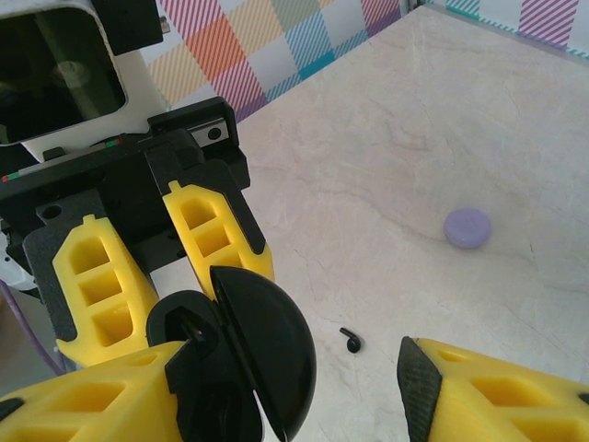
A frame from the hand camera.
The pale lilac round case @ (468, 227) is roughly 5 centimeters across.
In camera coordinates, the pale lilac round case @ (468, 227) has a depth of 41 centimeters.
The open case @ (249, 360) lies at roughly 10 centimeters from the camera.
